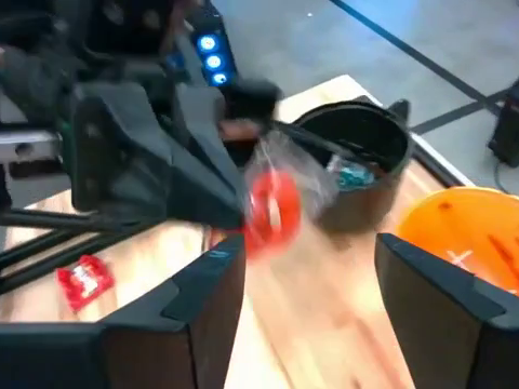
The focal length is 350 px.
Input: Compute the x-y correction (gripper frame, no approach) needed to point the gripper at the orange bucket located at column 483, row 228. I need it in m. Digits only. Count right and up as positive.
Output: (0.234, -0.139)
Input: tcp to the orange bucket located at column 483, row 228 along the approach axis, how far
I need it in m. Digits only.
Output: 0.295
